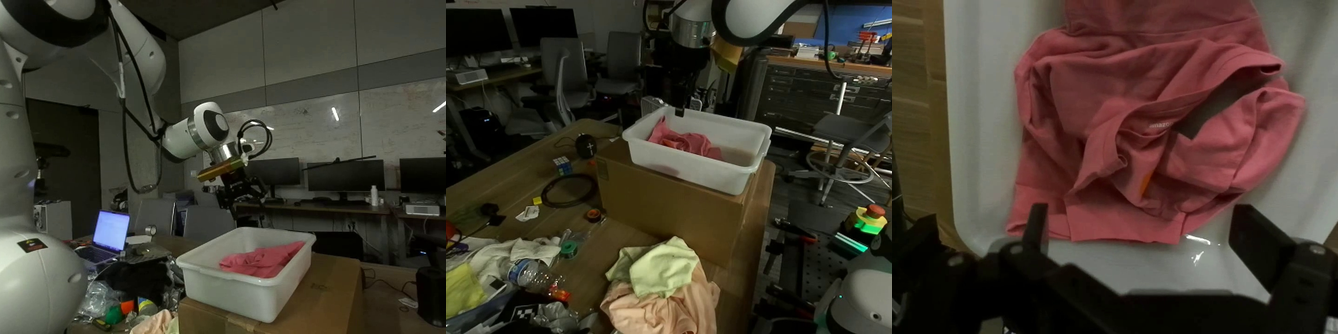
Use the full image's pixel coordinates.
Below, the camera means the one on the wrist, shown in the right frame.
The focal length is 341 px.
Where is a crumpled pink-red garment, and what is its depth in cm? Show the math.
Pixel: (1102, 92)
Edges: (1020, 116), (1298, 124)
Size in pixels = √((1298 − 1020)² + (124 − 116)²) = 278 px
Real size ≈ 22.4 cm
Distance = focal length × real size / size in pixels = 341 × 22.4 / 278 = 27.5 cm
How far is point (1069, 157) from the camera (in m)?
0.335
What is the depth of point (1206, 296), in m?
0.095
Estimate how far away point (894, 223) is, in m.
2.173
